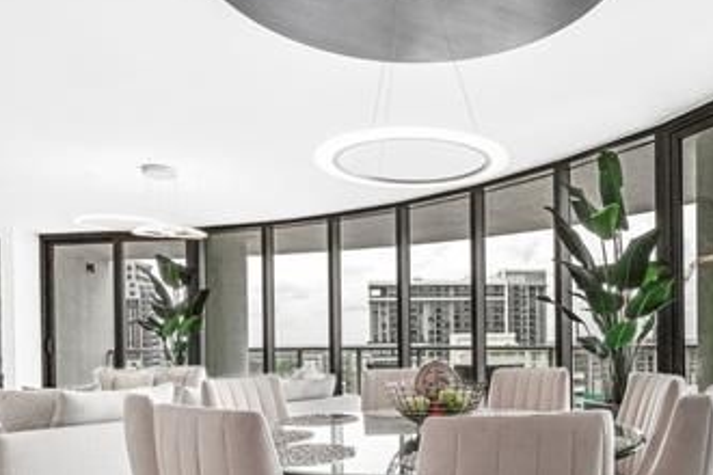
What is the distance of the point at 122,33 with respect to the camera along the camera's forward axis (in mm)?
3571

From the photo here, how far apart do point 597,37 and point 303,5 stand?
1469 millimetres

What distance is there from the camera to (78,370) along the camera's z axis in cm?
958

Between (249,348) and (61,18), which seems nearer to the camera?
(61,18)

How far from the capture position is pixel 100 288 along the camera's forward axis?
9.80m

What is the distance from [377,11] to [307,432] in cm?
175

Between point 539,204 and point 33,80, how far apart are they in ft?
13.7

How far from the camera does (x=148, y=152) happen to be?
18.7 feet

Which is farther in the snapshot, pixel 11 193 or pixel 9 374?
pixel 9 374

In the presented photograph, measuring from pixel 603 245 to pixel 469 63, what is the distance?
1.54 metres

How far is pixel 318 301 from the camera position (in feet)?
26.9

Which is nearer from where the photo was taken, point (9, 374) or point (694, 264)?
point (694, 264)

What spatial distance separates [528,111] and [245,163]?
2584 mm

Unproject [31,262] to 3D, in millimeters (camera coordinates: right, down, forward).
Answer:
(-4277, 450, 9672)

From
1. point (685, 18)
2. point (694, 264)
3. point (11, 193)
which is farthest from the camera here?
point (11, 193)

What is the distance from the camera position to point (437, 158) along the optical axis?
348cm

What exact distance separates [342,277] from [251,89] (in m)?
4.02

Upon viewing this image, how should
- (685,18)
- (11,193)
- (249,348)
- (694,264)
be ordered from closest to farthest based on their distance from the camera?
(685,18)
(694,264)
(11,193)
(249,348)

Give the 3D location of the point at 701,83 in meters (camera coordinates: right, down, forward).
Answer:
(2.05, -0.89, 3.80)

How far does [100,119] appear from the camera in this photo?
16.1 feet

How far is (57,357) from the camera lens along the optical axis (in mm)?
9572

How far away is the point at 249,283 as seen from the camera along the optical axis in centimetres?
903

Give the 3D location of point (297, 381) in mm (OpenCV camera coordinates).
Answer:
(-495, 1349, 6007)
